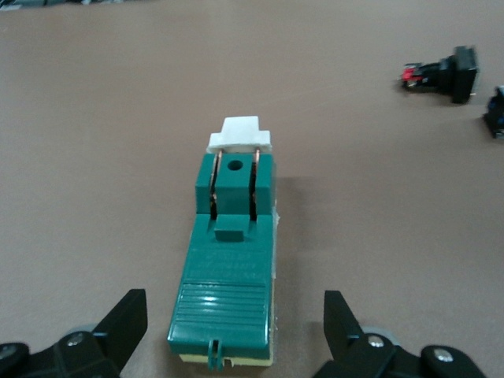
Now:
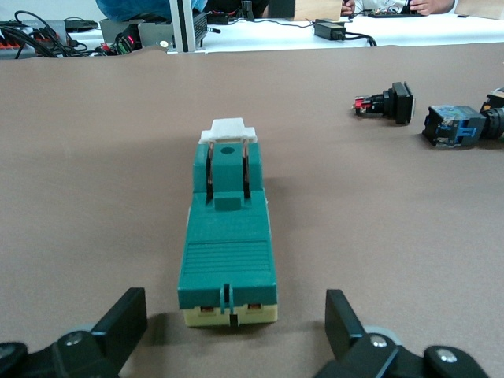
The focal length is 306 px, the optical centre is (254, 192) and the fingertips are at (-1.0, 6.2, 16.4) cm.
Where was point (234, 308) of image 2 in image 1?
[226, 356]
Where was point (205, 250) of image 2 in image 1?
[199, 293]
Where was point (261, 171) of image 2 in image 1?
[269, 194]
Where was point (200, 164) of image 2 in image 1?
[203, 184]
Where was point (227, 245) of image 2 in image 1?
[222, 288]
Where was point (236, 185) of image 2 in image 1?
[242, 208]
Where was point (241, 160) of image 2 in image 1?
[248, 182]
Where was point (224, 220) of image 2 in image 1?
[223, 255]
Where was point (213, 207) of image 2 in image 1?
[214, 236]
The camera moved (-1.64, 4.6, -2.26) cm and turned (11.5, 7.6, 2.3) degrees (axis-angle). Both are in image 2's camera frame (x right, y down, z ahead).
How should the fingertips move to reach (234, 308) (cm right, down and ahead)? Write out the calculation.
In image 1: (226, 356)
Lens distortion: small
Corrected for the turn = (226, 356) rotated by (-11.5, -7.6, -2.3) degrees = (186, 453)
Shift in y = 453 - 308 = 145 px
Pixels from centre = 453 - 192 = 261 px
Depth = (focal length * move down - pixels from centre * move ahead) / shift = (306 * 4.6 - 261 * (-2.26)) / 145 = (1407.6 - (-589.86)) / 145 = 1997.46 / 145 = 13.8 cm
Right of the camera = (x - centre x) * depth / focal length = (234 - 254) * 13.8 / 306 = -0.9 cm
Down from the camera = (y - centre y) * depth / focal length = (308 - 192) * 13.8 / 306 = 5.2 cm
From the fingertips = (right, down, depth) - fingertips = (-0.9, 5.2, 13.8) - (-1.0, 6.2, 16.4) = (0.1, -1.0, -2.6) cm
Would closing now pinch that exact spot? maybe
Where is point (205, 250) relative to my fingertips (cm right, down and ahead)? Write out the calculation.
In image 1: (199, 293)
Lens distortion: small
Corrected for the turn = (199, 293) rotated by (-11.5, -7.6, -2.3) degrees = (154, 376)
Shift in y = 376 - 250 = 126 px
Pixels from centre = 376 - 192 = 184 px
Depth = (focal length * move down - pixels from centre * move ahead) / shift = (306 * 4.6 - 184 * (-2.26)) / 126 = (1407.6 - (-415.84)) / 126 = 1823.44 / 126 = 14.5 cm
Right of the camera = (x - centre x) * depth / focal length = (205 - 254) * 14.5 / 306 = -2.3 cm
Down from the camera = (y - centre y) * depth / focal length = (250 - 192) * 14.5 / 306 = 2.7 cm
From the fingertips = (right, down, depth) - fingertips = (-2.3, 2.7, 14.5) - (-1.0, 6.2, 16.4) = (-1.3, -3.5, -1.9) cm
Would closing now pinch that exact spot? no
